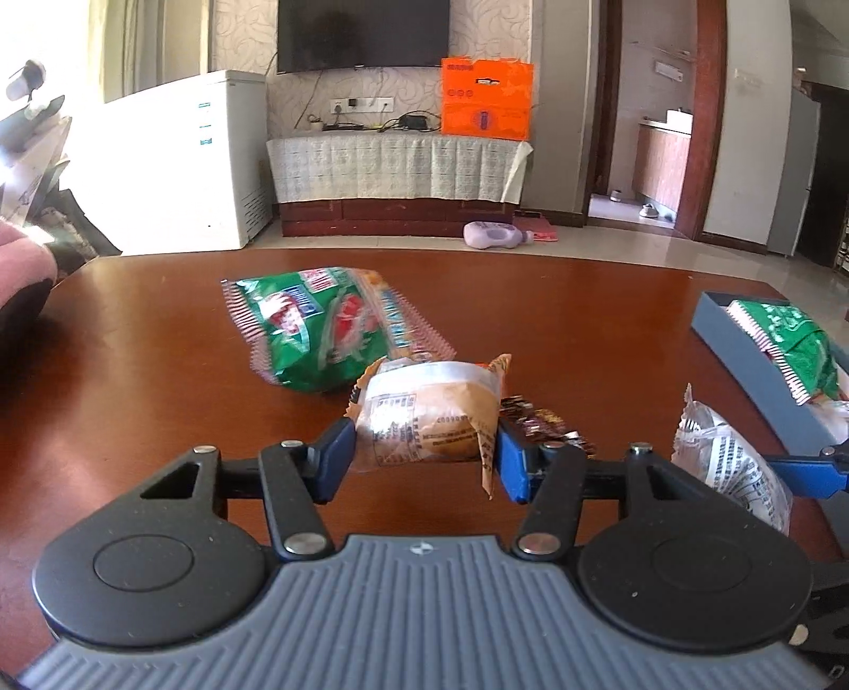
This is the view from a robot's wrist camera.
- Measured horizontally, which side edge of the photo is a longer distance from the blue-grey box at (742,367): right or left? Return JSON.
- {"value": "left"}
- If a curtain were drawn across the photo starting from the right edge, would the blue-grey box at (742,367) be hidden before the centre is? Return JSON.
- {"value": "yes"}
